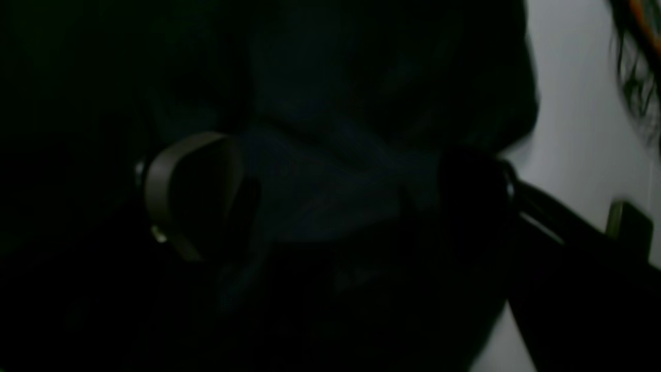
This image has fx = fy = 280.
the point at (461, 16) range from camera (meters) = 0.21
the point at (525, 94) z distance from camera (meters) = 0.23
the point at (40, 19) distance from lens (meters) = 0.13
